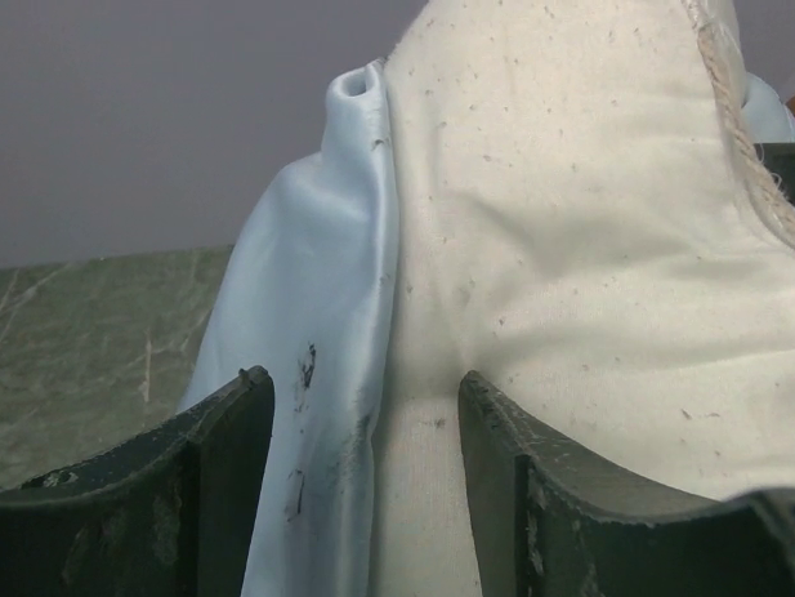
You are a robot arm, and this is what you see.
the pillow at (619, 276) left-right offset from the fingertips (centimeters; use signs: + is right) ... 6.6
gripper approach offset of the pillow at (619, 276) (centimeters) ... 1.8
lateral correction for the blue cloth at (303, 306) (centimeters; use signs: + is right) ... -1.8
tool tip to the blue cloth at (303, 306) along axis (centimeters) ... 1.9
